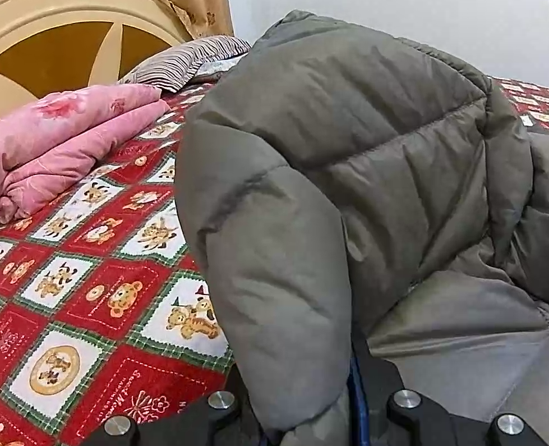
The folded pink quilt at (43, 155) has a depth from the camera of 517 mm.
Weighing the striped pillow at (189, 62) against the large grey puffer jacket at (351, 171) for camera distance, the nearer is the large grey puffer jacket.
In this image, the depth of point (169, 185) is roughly 490 mm.
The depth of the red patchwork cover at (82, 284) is 314 mm.
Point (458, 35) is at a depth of 1723 mm.
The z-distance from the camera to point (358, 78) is 116 mm.
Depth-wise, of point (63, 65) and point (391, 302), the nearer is point (391, 302).
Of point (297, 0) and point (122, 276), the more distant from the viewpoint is point (297, 0).
